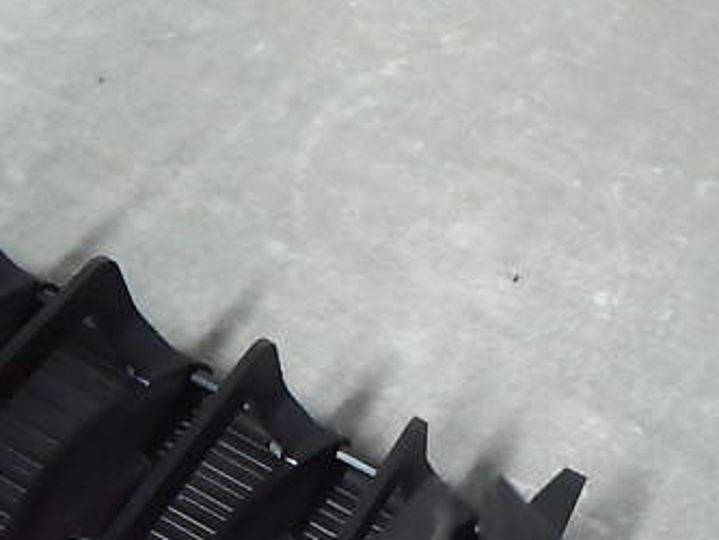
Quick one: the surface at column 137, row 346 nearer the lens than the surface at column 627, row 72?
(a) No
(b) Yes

b

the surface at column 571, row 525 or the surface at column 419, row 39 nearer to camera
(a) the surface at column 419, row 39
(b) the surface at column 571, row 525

b

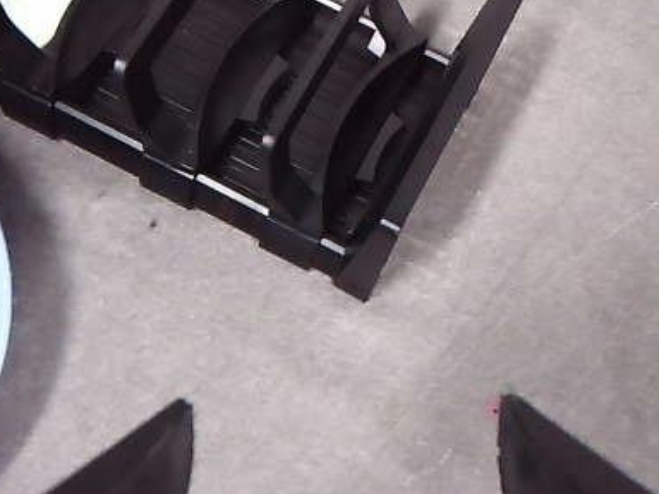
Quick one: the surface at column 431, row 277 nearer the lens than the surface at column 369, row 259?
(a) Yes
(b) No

b

